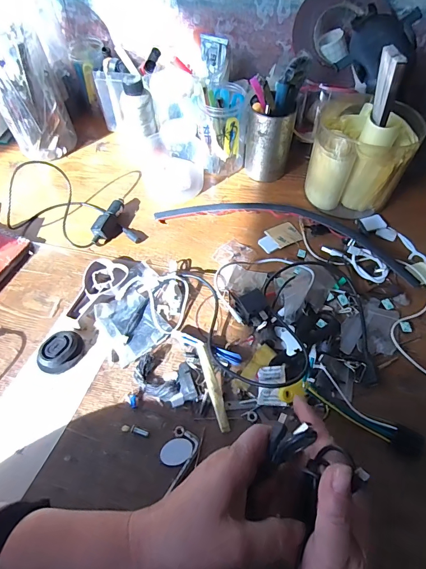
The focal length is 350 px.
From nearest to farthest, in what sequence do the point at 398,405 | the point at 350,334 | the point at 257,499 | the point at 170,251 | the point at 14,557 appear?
the point at 14,557, the point at 257,499, the point at 398,405, the point at 350,334, the point at 170,251

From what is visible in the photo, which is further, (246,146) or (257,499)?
(246,146)

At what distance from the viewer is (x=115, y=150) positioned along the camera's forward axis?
1.996ft

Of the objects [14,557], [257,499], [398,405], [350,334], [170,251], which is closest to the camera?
[14,557]

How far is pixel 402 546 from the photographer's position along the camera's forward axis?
0.30 metres

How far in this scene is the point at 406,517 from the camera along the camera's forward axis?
31.4 cm

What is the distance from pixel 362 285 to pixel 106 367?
1.072 ft

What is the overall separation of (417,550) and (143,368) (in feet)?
0.93

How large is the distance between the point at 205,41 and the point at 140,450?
57.3 centimetres

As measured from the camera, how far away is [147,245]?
49.2 centimetres

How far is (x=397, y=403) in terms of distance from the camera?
0.37 m

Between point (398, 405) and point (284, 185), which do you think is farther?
point (284, 185)

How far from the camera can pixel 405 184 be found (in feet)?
1.78

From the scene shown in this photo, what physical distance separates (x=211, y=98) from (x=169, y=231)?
0.650ft

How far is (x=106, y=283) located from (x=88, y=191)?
19.9 centimetres

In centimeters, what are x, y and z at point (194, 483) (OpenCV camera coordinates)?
(-1.2, 13.1, 24.2)

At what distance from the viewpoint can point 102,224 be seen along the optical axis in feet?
1.61

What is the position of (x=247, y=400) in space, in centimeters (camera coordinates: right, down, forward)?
(3.5, 11.9, 37.1)

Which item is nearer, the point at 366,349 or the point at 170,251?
the point at 366,349

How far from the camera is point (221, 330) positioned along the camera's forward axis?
0.42m

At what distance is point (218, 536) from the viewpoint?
0.22 meters

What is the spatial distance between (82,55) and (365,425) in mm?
687

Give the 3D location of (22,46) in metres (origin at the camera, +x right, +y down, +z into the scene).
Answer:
(-0.268, -0.335, 0.477)
